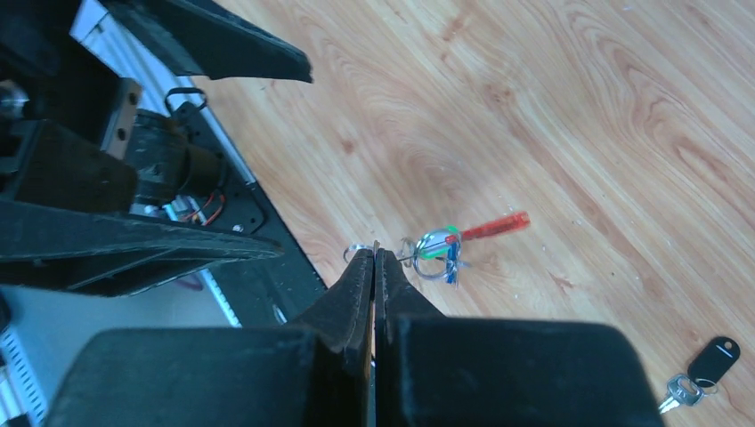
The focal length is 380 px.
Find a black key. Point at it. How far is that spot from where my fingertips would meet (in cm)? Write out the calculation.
Where the fingertips would meet: at (358, 257), depth ≈ 14.9 cm
Black key: at (717, 358), depth ≈ 32.2 cm
Ahead = object depth - fingertip depth = 32.2 - 14.9 = 17.3 cm
Right of the fingertips ≈ 29.8 cm
Down from the fingertips ≈ 10.7 cm
Total distance = √(ahead² + right² + down²) = √(17.3² + 29.8² + 10.7²) = 36.1 cm
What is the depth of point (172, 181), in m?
0.374
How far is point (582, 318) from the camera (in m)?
0.357
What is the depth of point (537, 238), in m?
0.372
